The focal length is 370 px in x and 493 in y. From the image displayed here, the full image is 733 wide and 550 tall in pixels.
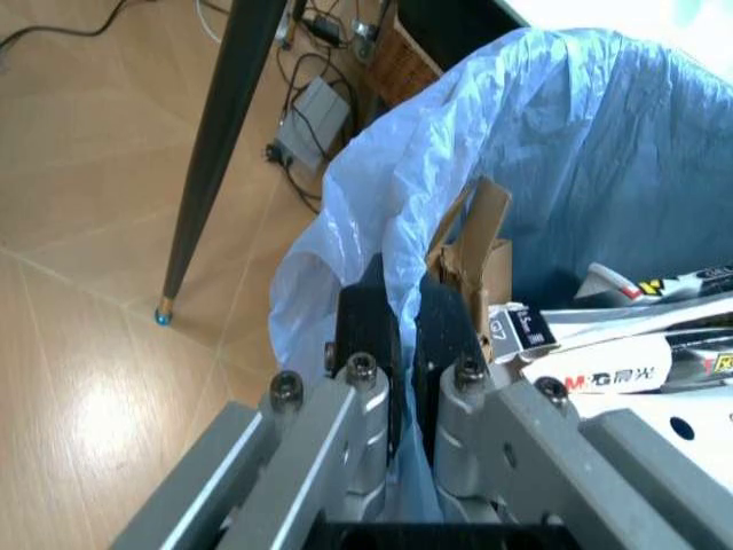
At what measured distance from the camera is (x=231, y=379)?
2.720 ft

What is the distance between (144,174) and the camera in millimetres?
874

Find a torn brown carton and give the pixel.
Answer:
(475,246)

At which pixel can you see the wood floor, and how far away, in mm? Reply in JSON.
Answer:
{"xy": [80, 228], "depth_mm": 779}

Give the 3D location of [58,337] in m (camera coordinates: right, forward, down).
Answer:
(-0.593, 0.706, 0.086)

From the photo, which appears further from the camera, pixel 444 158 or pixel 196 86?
pixel 196 86

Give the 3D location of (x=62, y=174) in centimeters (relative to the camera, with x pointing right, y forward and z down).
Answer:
(-65.7, 79.1, -16.9)

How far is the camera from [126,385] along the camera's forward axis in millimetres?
733

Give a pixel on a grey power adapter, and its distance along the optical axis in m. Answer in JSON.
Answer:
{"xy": [312, 115], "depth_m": 1.090}

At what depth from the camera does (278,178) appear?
1.038 metres

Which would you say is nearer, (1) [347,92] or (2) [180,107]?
(2) [180,107]

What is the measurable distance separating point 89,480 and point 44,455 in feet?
0.265

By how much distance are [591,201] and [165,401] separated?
2.625 ft

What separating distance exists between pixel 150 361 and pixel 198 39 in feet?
2.321

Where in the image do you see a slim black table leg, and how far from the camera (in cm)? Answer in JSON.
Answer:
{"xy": [211, 149], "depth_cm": 46.7}

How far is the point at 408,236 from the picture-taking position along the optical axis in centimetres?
11.3

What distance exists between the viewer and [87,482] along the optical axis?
0.661 m

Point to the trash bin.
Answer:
(596,149)

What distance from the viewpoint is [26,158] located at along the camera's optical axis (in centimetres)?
76.9

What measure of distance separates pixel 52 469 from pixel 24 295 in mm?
256

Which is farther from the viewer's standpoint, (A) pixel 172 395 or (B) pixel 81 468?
(A) pixel 172 395

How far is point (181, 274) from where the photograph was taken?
0.674 meters
